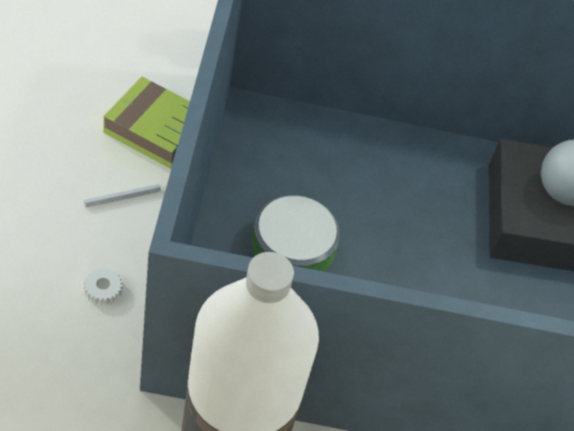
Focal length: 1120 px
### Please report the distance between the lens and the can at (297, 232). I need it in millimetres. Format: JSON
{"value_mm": 1096}

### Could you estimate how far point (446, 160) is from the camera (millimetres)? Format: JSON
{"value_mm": 1226}

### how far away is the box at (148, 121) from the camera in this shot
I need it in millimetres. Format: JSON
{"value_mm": 1168}

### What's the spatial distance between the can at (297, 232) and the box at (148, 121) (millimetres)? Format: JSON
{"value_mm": 205}

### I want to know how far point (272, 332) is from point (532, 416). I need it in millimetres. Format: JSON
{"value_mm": 310}

